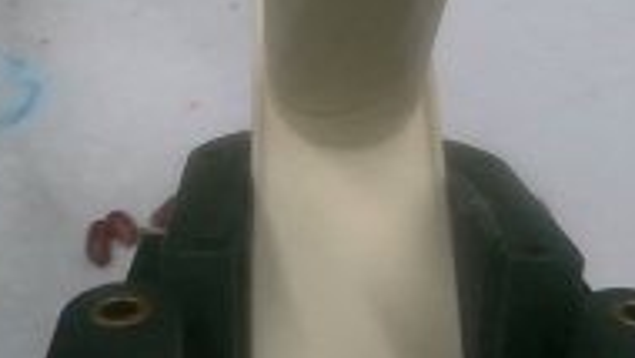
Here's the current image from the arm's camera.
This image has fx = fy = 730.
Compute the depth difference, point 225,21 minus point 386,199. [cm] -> 22.3 centimeters
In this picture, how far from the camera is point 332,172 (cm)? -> 9.7 centimeters
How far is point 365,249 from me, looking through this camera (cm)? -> 9.1 centimeters
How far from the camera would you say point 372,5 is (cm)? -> 8.5 centimeters
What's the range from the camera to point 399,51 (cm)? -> 9.3 centimeters
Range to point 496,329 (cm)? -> 8.0 centimeters
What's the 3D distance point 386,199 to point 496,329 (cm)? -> 2.3 centimeters
